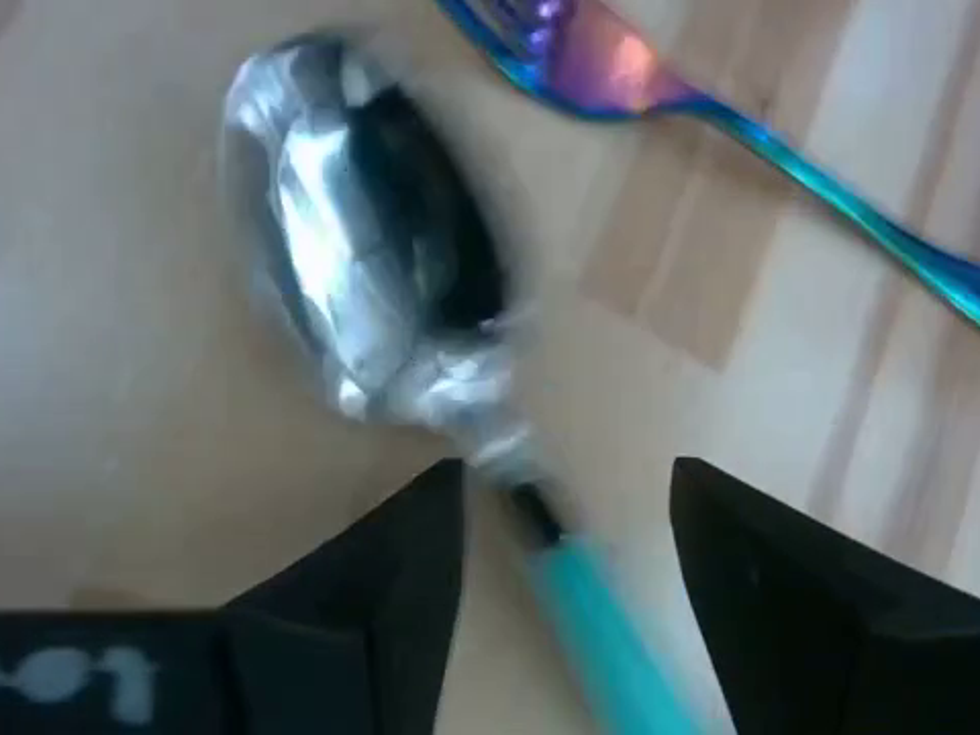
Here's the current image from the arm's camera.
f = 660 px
<question>If the fork at pixel 778,158 were pushed farther away from the gripper in the camera view, which side of the gripper would it end up on, right or left?</question>
<answer>right</answer>
<question>Hauling the fork at pixel 778,158 over to the spoon at pixel 370,246, which side of the fork at pixel 778,158 is the leading side, right or left?</question>
<answer>left</answer>
